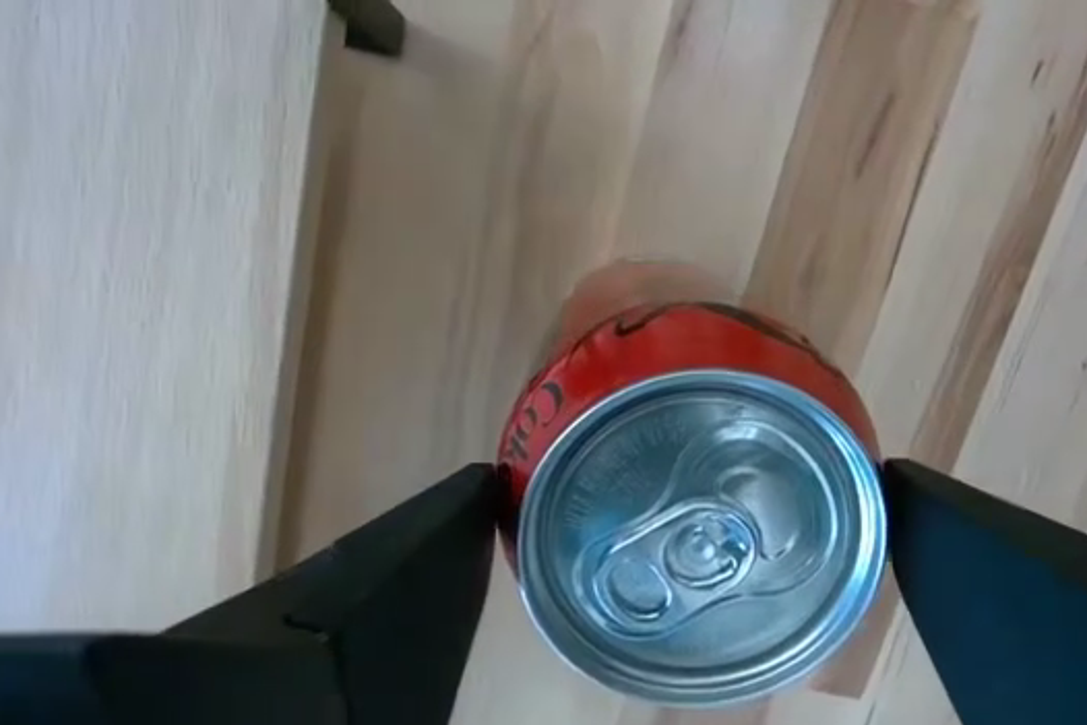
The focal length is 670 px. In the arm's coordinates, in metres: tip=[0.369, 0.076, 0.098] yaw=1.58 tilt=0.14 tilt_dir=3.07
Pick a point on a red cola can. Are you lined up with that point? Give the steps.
Red cola can: pixel (695, 527)
Spot straight below the gripper: (694, 494)
Error right in the picture ≈ -0.001 m
Error up in the picture ≈ -0.001 m
Picture right, in the arm's axes = (cos(yaw), sin(yaw)) = (cos(1.58), sin(1.58)) = (-0.009, 1.000)
Picture up, in the arm's axes = (-sin(yaw), cos(yaw)) = (-1.000, -0.009)
Move = error right · picture right + error up · picture up = -0.001 · (-0.009, 1.000) + (-0.001) · (-1.000, -0.009) = (0.001, -0.001) m
Goal = tip + move = (0.369, 0.076) + (0.001, -0.001) = (0.370, 0.075) m
Length of the move = √(0.001² + (-0.001)²) = 0.001 m
Lined up (within 0.02 m)? 0.001 < 0.02, so yes
